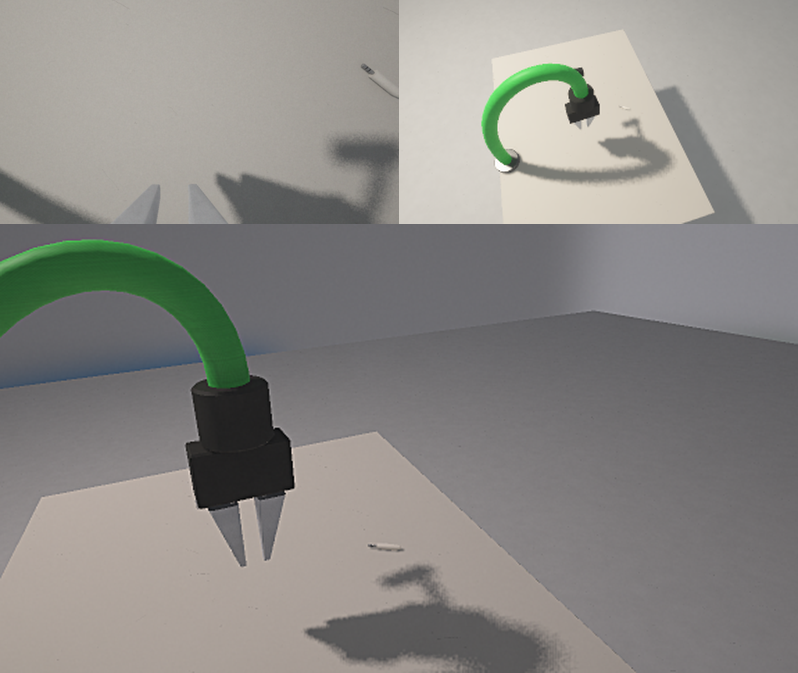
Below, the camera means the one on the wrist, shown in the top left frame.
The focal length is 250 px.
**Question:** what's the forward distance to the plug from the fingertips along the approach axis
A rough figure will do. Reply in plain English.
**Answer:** The approach-axis offset between the TCP and the plug is 0.07 meters.

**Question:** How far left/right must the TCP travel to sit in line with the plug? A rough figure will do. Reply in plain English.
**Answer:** For the fingers to line up with the plug, the hand should shift 0.19 meters right.

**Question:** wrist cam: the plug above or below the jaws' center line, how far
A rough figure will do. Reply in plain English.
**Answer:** In the gripper's own frame, the plug's up/down displacement from the approach line is 0.07 meters up.

